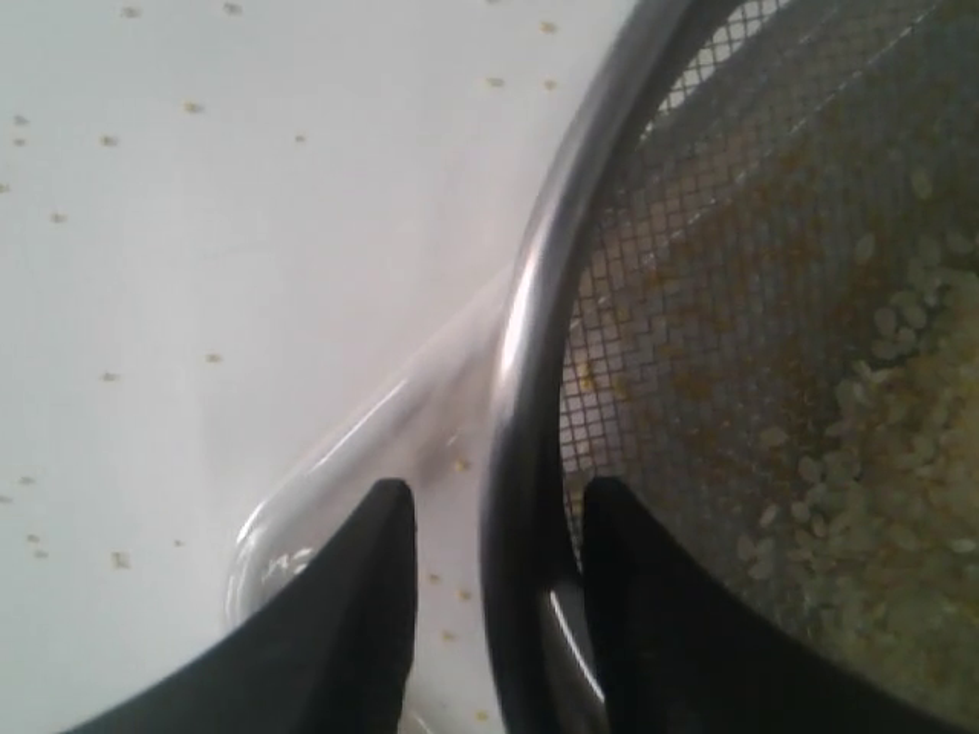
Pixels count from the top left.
### how much further does the gripper need to advance to be level with the sieve
No need to be exact.
About 25 millimetres

### Lateral shift needed to align the end effector with the sieve? No need to be exact.
Right: 43 millimetres

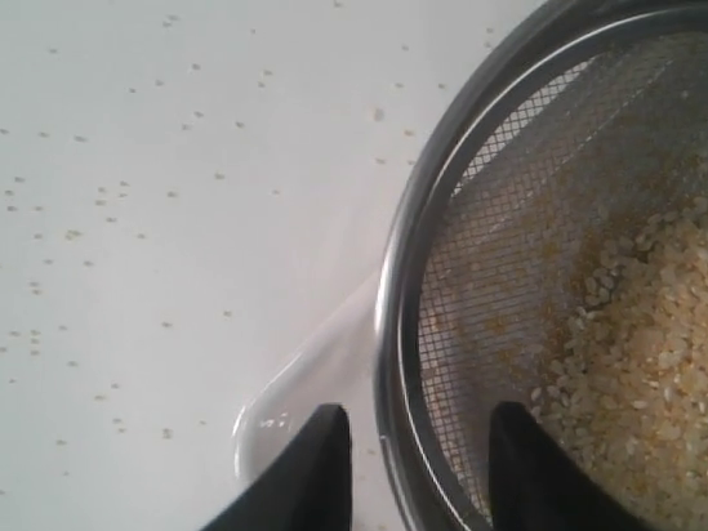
### how much further does the gripper need to advance to be level with the sieve
No need to be exact.
About 104 millimetres

### Lateral shift needed to align the end effector with the sieve? No need to be exact.
Right: 60 millimetres

